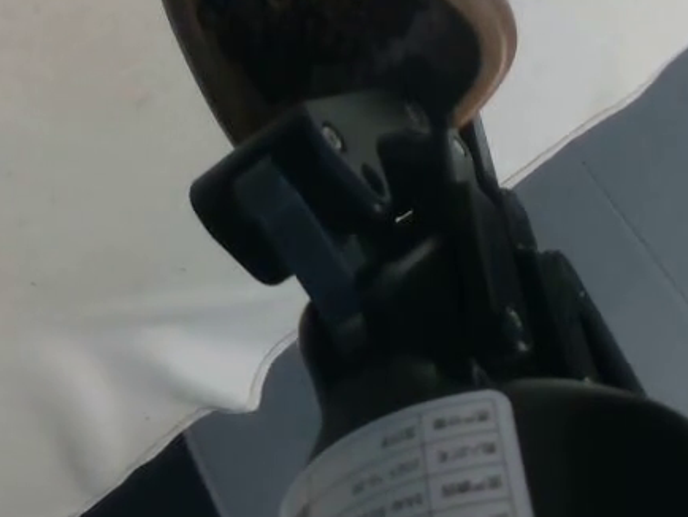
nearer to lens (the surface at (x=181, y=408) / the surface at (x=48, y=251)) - The surface at (x=48, y=251)
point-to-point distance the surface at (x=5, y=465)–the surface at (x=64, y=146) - 38.2 cm
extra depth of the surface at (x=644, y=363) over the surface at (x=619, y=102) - 39.7 cm
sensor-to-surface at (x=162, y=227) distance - 55.0 cm
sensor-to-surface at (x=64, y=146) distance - 44.7 cm
